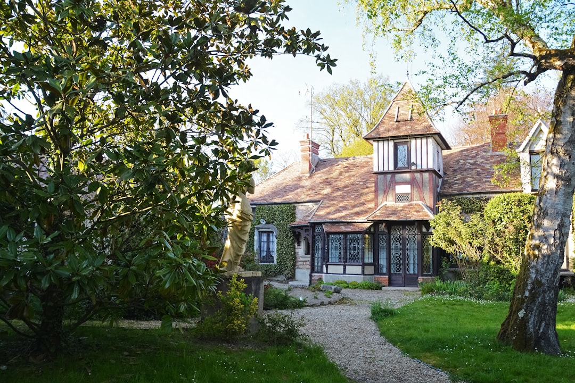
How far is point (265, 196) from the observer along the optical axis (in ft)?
80.5

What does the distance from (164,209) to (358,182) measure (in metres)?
19.5

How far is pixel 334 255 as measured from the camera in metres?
20.7

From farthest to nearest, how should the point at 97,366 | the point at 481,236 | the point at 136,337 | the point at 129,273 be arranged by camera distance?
the point at 481,236
the point at 136,337
the point at 97,366
the point at 129,273

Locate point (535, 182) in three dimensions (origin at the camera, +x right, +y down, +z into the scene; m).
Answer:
(10.29, -0.36, 18.97)

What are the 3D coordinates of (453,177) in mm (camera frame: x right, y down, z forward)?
(7682, -654, 21156)

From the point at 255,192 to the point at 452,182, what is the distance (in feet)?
33.5

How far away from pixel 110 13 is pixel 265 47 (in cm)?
194

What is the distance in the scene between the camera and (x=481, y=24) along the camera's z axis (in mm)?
8594

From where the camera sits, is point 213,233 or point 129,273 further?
point 213,233

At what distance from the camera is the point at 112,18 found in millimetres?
5102

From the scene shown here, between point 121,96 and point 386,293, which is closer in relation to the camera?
point 121,96

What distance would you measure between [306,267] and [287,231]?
2.01m

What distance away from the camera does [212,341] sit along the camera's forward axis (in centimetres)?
638

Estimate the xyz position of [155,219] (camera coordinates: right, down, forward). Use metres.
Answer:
(-1.41, 0.30, 4.86)

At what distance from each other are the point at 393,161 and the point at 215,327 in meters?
15.3

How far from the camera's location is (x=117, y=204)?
495 centimetres

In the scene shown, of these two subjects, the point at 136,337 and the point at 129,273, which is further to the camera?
the point at 136,337

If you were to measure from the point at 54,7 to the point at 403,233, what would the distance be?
56.5ft

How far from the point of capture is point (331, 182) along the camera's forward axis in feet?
78.3

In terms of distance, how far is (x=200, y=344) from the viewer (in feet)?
20.0

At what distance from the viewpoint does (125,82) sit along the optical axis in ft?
14.5

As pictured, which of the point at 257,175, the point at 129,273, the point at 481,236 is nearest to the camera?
the point at 129,273
